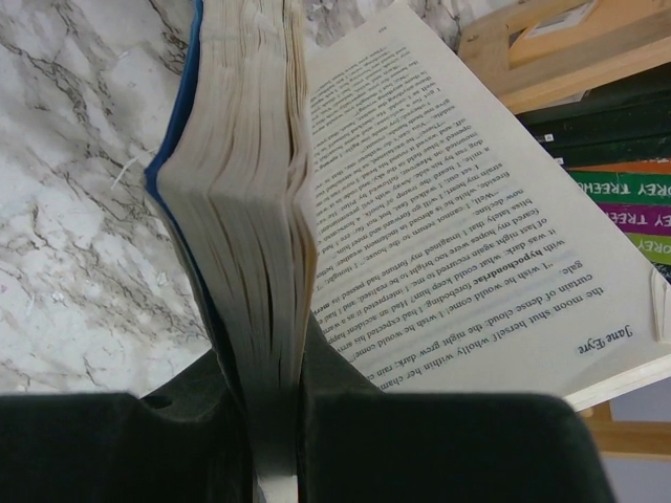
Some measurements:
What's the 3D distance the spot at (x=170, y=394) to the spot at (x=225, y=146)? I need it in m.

Approx. 0.042 m.

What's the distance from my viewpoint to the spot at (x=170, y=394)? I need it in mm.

Approx. 73 mm.

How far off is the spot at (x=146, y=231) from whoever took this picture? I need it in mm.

Approx. 300 mm.

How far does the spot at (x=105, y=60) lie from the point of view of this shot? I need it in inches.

Approx. 10.1 in.

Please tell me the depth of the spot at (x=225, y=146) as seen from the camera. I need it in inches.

Approx. 2.9 in.

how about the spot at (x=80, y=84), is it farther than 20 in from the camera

No.

